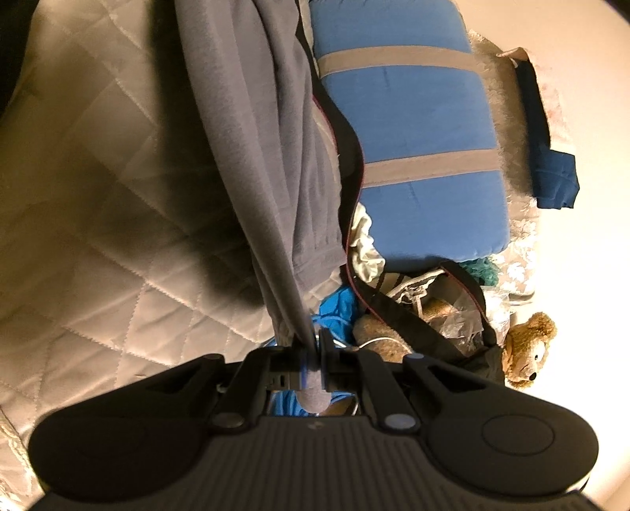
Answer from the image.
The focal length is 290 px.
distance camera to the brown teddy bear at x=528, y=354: 0.631 metres.
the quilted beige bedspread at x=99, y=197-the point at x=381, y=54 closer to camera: The quilted beige bedspread at x=99, y=197.
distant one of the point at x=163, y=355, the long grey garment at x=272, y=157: The long grey garment at x=272, y=157.
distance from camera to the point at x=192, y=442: 0.046 metres.
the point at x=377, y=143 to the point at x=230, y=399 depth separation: 0.388 metres.
